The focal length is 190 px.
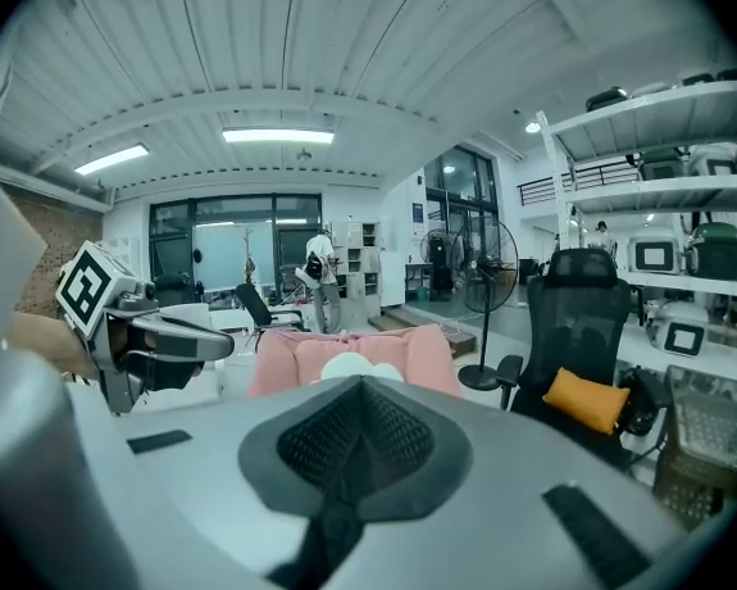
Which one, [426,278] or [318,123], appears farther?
[426,278]

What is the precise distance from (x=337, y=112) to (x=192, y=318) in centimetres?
231.6

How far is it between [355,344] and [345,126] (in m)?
2.68

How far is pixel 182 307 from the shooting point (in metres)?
1.06

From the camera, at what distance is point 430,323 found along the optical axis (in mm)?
2745

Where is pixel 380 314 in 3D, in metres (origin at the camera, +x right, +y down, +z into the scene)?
(0.214, 0.370, 3.577)

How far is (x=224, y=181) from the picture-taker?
267.3cm

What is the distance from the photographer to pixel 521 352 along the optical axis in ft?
5.30

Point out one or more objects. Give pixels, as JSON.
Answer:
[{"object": "dark strap", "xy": [327, 518]}]

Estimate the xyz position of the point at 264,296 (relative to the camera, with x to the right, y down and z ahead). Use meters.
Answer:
(-2.044, 0.057, 3.539)

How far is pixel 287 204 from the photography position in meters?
3.44

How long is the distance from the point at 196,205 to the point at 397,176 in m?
4.00

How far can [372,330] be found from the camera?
3.22m

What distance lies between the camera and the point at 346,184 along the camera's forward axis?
11.360 ft

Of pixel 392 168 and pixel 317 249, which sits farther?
pixel 392 168

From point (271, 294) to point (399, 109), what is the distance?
3681mm

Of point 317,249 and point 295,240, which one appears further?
point 295,240

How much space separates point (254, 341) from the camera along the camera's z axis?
9.035ft
